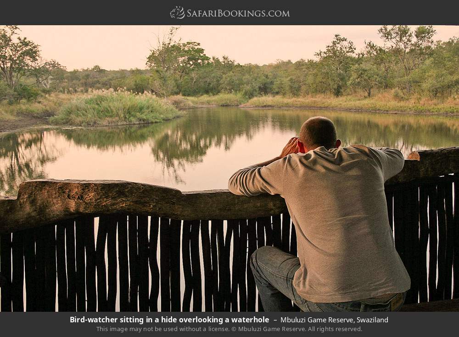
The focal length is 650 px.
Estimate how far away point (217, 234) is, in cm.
322.1
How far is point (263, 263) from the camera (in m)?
2.939
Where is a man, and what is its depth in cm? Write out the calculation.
Position in the image: (328, 225)
Opposite edges: (310, 118), (344, 311)
Apparent span = √((344 − 310)² + (311 − 118)²) = 196 px
Real span ≈ 78.4 cm
Distance = focal length × real span ÷ apparent span = 650 × 78.4 ÷ 196 = 260.0 cm
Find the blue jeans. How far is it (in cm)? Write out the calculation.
Position in the image: (284, 292)
Opposite edges: (253, 272), (397, 310)
Apparent span = √((397 − 253)² + (310 − 272)²) = 149 px
Real span ≈ 65.7 cm
Distance = focal length × real span ÷ apparent span = 650 × 65.7 ÷ 149 = 286.6 cm
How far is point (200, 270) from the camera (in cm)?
330.0
